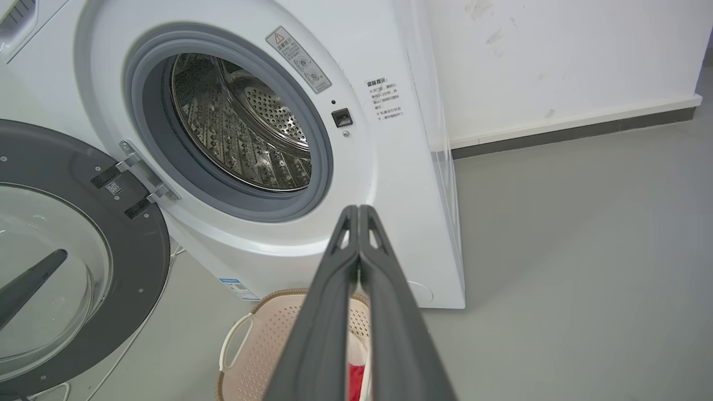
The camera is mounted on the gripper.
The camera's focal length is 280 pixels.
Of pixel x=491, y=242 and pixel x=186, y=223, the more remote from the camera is pixel x=491, y=242.
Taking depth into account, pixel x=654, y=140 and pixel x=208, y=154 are 118cm apart.
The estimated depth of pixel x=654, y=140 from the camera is 73cm.
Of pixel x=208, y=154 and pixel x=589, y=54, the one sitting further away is pixel x=589, y=54.
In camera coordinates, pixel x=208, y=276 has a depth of 98cm.
